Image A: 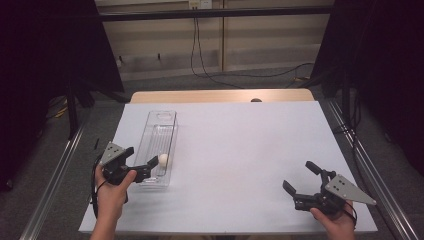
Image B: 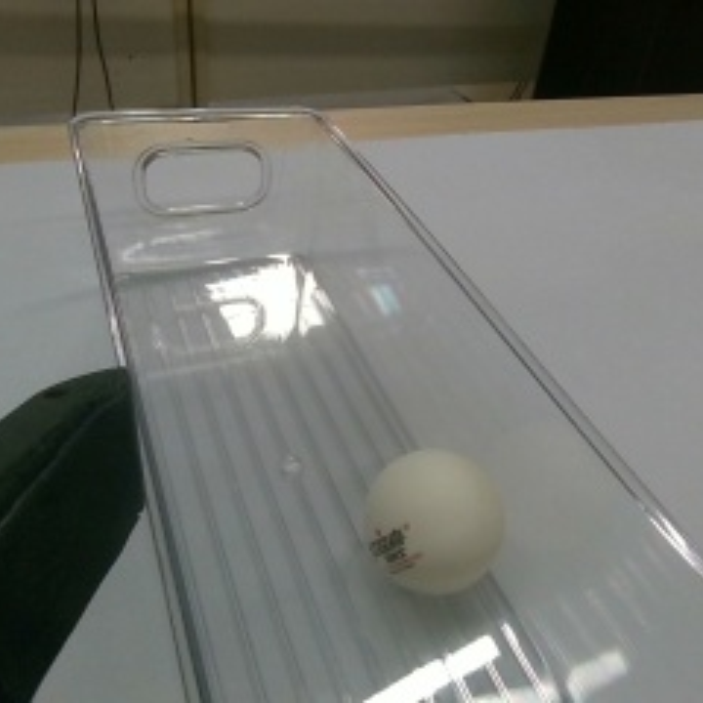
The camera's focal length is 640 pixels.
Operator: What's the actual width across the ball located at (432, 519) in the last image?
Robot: 0.037 m
